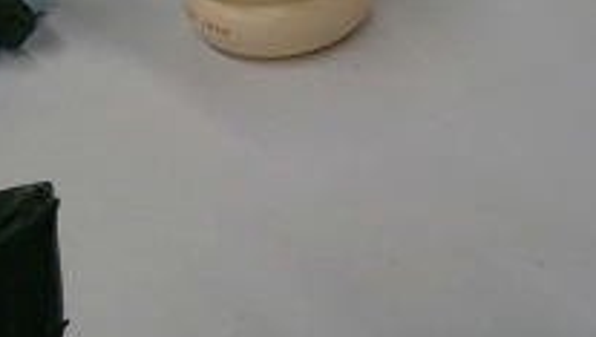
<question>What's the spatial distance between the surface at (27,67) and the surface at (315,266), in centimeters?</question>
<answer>Roughly 21.6 cm</answer>
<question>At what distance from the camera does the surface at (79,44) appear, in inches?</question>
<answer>Roughly 14.0 in</answer>
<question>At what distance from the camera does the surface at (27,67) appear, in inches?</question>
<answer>Roughly 13.6 in</answer>
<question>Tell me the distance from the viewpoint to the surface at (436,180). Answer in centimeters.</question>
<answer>Roughly 25.1 cm</answer>
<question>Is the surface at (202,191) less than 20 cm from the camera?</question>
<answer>No</answer>
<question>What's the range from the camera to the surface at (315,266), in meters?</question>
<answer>Roughly 0.226 m</answer>
